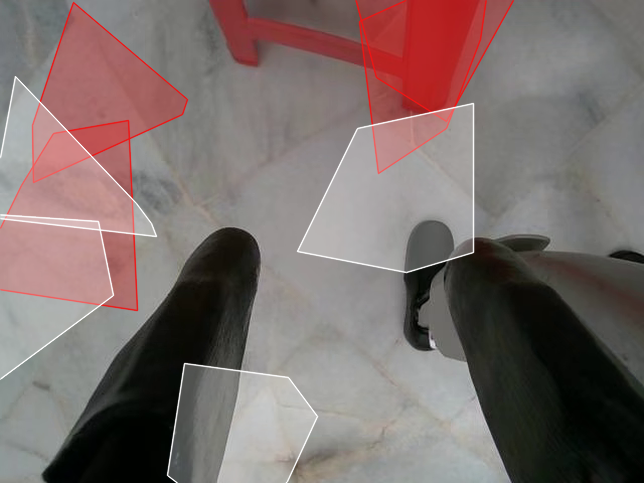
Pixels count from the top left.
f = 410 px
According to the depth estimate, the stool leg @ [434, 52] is 43cm from the camera.
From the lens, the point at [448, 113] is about 61cm away.
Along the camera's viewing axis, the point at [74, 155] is 68cm out.
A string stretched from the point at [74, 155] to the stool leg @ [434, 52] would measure 59cm.
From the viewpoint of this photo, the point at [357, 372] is 65cm away.
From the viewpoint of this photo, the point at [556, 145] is 60cm away.
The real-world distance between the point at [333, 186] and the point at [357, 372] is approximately 30cm.
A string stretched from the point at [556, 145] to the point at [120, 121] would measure 68cm.
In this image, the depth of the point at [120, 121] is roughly 67cm.
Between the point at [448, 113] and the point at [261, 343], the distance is 46cm.
